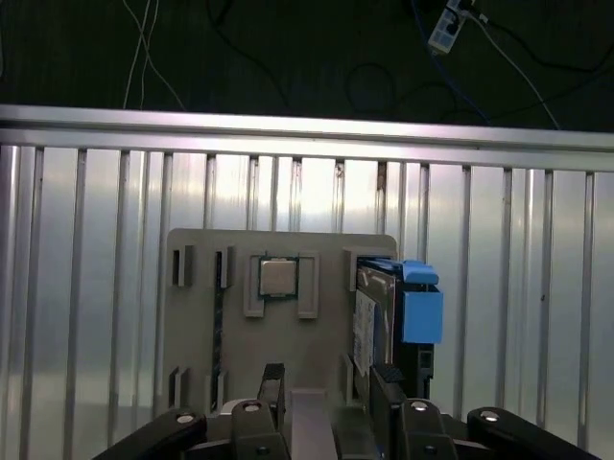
farther from camera: the disk at (376, 315) or the small square processor chip at (277, 277)?
Answer: Of the disk at (376, 315) and the small square processor chip at (277, 277), the one farther from the camera is the small square processor chip.
Distance from camera to the ribbed metal table at (96, 239): does it exceed 0.58 m?
Answer: Nope.
Say whether the point at (173, 75) sits closer to the lens than the point at (19, 242) does.
Answer: Nope.
Length of the straight line joining the disk at (376, 315) and the ribbed metal table at (96, 239)?
Answer: Taking depth into account, the disk at (376, 315) and the ribbed metal table at (96, 239) are 0.268 m apart.
Range to the point at (147, 230)?
Answer: From the viewpoint of this photo, the point at (147, 230) is 0.352 m away.
Estimate the distance between the camera and the point at (510, 233).
Answer: The range from the camera to the point at (510, 233) is 0.360 m.
Estimate the distance between the camera and the point at (171, 206).
Answer: The distance between the lens and the point at (171, 206) is 0.353 m.
Find the distance between the point at (498, 174) and the camera.
Answer: The camera sees the point at (498, 174) at a depth of 0.360 m.
